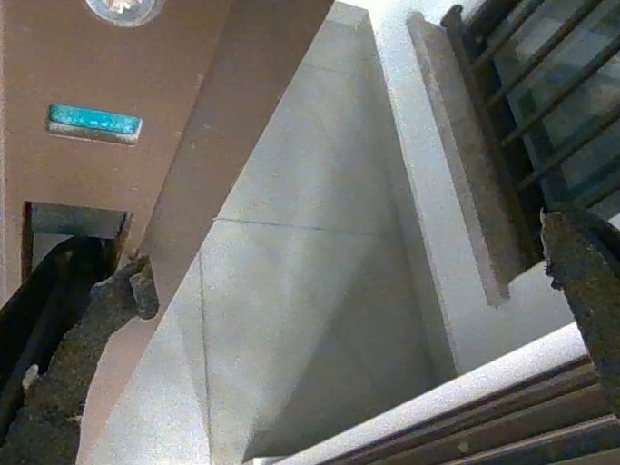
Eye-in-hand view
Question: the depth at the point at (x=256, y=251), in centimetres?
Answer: 135.5 cm.

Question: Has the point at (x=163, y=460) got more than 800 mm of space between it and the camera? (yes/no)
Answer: Yes.

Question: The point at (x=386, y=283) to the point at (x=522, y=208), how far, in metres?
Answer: 0.373 m.

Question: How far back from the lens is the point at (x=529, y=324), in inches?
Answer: 46.9 in.

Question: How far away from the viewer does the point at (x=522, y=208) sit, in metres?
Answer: 1.280 m.

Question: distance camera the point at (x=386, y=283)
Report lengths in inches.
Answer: 57.7 in.

